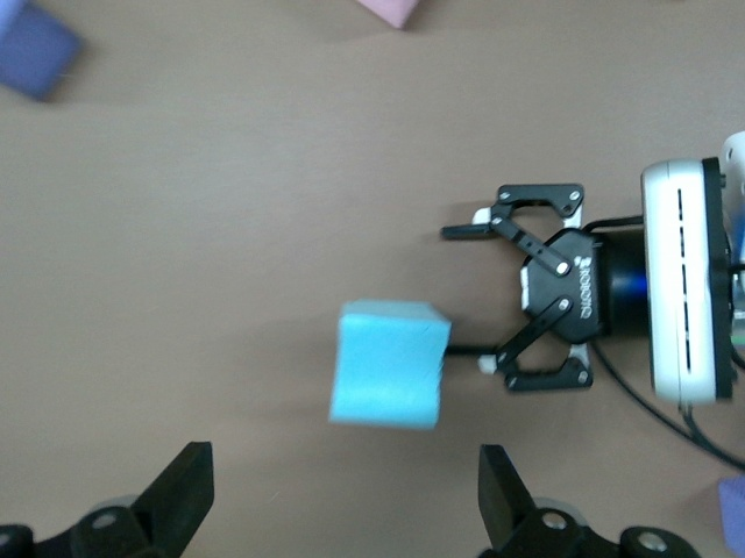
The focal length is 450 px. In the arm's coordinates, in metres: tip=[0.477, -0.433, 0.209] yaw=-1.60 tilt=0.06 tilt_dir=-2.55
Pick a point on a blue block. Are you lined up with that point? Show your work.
Blue block: at (391, 340)
Where the gripper would land: (352, 371)
Offset right in the picture ≈ 0.022 m
Offset up in the picture ≈ 0.018 m
Picture right, in the arm's axes = (cos(yaw), sin(yaw)) = (cos(-1.60), sin(-1.60)) = (-0.029, -1.000)
Picture up, in the arm's axes = (-sin(yaw), cos(yaw)) = (1.000, -0.029)
Move = offset right × picture right + offset up × picture up = 0.022 × (-0.029, -1.000) + 0.018 × (1.000, -0.029) = (0.017, -0.023) m
Goal = tip + move = (0.477, -0.433) + (0.017, -0.023) = (0.494, -0.456) m
Distance to move = √(0.017² + (-0.023)²) = 0.029 m
Lined up (within 0.02 m)? 0.029 ≥ 0.02, so no
